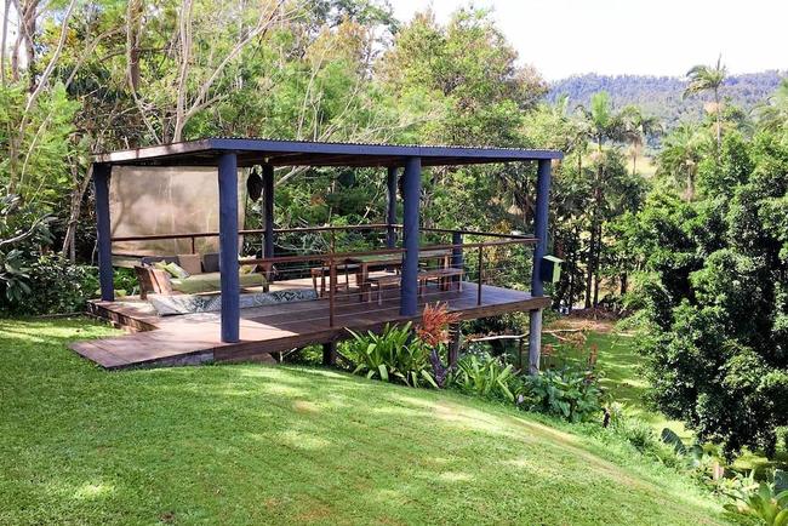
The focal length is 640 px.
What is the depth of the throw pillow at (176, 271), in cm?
903.9
